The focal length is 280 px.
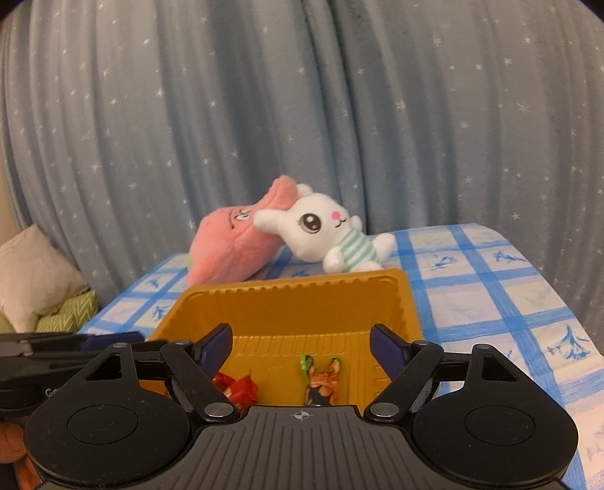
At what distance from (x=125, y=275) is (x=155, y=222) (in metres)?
0.270

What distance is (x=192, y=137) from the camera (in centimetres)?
60.4

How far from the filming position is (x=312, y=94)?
1.563 feet

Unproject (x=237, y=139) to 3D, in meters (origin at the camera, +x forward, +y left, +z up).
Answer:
(0.618, 0.155, 0.290)

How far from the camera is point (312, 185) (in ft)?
1.829

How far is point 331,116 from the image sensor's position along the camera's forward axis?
1.683 ft

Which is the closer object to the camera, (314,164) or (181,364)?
(181,364)

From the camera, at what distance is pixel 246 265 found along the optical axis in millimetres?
437

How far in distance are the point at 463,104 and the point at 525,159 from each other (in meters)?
0.190

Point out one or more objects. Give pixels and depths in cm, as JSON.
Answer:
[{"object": "orange-and-green wrapped candy", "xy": [321, 380], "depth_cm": 23.0}, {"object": "red wrapper", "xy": [238, 388], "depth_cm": 23.1}]

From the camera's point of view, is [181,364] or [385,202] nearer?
[181,364]

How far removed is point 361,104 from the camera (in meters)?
0.509

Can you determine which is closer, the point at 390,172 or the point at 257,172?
the point at 390,172

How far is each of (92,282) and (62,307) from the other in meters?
0.198

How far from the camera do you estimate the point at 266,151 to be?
0.657 meters

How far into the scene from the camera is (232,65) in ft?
1.782

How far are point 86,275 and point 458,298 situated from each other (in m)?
1.231

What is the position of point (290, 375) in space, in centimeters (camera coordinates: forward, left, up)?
(27.2, 1.2, -11.7)
